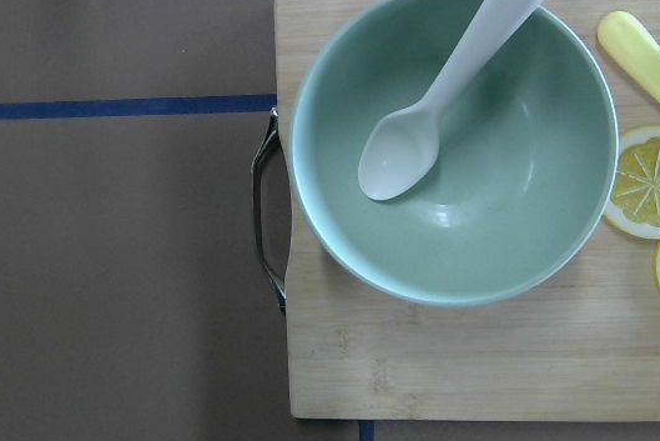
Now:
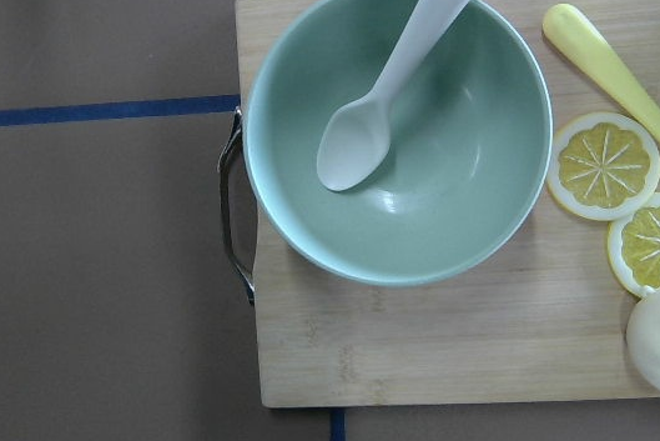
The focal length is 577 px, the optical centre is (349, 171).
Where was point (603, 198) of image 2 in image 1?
[653, 215]
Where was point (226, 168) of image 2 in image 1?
[259, 170]
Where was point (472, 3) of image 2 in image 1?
[536, 10]
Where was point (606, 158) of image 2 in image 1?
[659, 174]
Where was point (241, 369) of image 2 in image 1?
[268, 376]
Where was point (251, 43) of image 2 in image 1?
[290, 41]
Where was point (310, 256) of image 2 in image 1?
[355, 272]
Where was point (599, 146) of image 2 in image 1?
[651, 162]
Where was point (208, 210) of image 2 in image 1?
[239, 213]
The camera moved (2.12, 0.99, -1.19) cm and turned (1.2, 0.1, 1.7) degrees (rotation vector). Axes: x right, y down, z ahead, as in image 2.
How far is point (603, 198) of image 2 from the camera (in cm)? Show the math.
Same point in image 1: (653, 215)
Lens distortion: small
Without the rotation = (653, 215) rotated by (-1.2, -0.1, -1.7) degrees = (654, 218)
Disparity in x = 654 - 603 = 51 px
Pixels from centre = 654 - 349 = 305 px
Depth = (focal length * move right - pixels from centre * move ahead) / disparity = (577 * 2.12 - 305 * (-1.19)) / 51 = (1223.24 - (-362.95)) / 51 = 1586.19 / 51 = 31.1 cm
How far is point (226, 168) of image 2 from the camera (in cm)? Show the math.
Same point in image 1: (259, 170)
Lens distortion: small
Without the rotation = (259, 170) rotated by (-1.2, -0.1, -1.7) degrees = (258, 185)
Disparity in x = 258 - 226 = 32 px
Pixels from centre = 258 - 349 = -91 px
Depth = (focal length * move right - pixels from centre * move ahead) / disparity = (577 * 2.12 - (-91) * (-1.19)) / 32 = (1223.24 - 108.29) / 32 = 1114.95 / 32 = 34.8 cm
